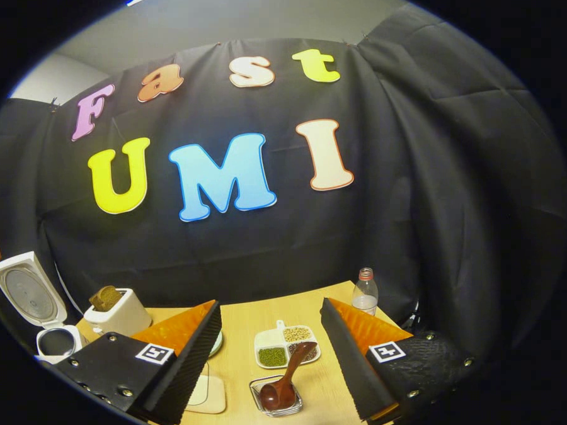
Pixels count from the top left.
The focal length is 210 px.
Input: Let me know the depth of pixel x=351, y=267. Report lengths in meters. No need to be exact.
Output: 0.75 meters.
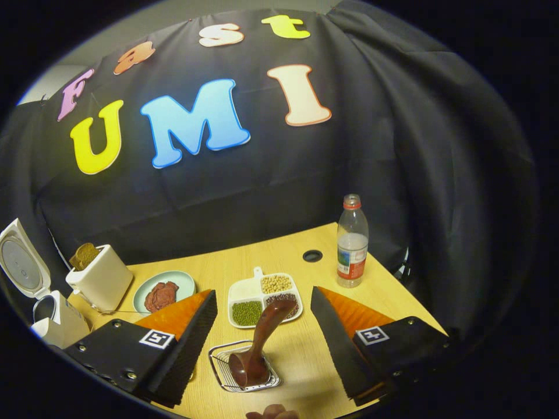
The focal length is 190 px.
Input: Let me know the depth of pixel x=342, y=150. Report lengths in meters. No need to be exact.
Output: 0.61 meters.
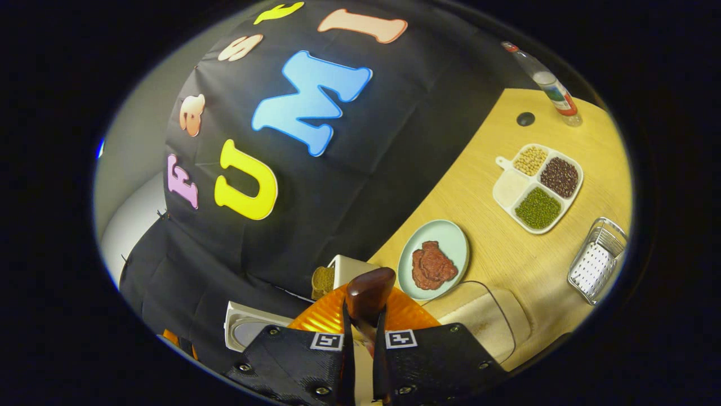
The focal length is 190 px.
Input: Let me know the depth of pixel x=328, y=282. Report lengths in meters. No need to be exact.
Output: 0.41 meters.
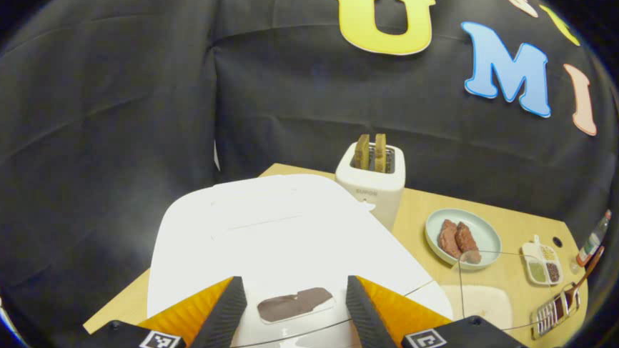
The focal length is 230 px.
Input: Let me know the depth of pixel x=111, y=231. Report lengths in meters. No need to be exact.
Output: 0.53 meters.
